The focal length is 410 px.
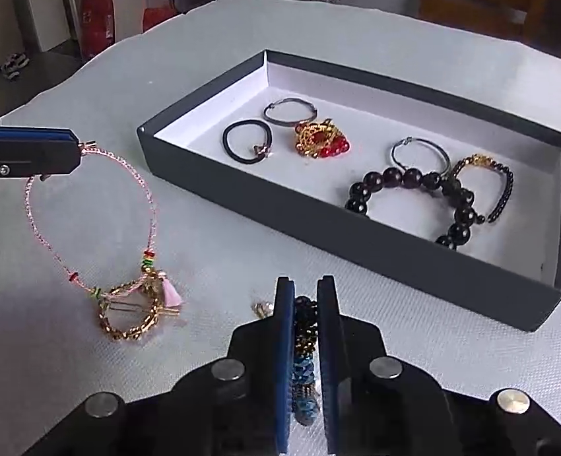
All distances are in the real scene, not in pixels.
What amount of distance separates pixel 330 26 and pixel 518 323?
489mm

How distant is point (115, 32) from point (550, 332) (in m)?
2.579

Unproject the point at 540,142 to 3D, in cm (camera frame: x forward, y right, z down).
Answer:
(27.5, 21.0, -6.6)

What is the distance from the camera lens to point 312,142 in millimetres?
312

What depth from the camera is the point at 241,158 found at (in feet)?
1.028

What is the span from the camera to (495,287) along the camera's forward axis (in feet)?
0.613

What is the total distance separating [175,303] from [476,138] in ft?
0.875

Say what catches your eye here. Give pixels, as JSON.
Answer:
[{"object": "pink cord bracelet", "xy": [89, 222]}]

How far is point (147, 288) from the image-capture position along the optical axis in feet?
0.745

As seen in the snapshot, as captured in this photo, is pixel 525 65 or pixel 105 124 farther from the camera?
pixel 525 65

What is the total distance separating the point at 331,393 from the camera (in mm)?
73

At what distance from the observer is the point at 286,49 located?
47.3 centimetres

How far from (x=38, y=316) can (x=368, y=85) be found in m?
0.316

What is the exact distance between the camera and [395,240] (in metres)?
0.206

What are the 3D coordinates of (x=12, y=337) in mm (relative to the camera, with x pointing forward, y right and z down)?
(205, -166, 71)

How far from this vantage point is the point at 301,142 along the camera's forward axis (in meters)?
0.309

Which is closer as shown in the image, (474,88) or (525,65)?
(474,88)

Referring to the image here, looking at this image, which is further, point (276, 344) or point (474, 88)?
point (474, 88)
